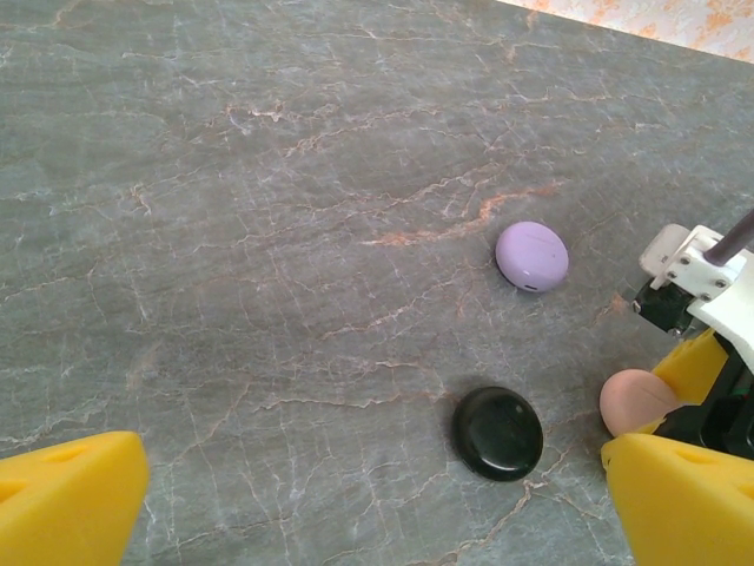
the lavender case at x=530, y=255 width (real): 4.9 cm.
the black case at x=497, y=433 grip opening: 4.8 cm.
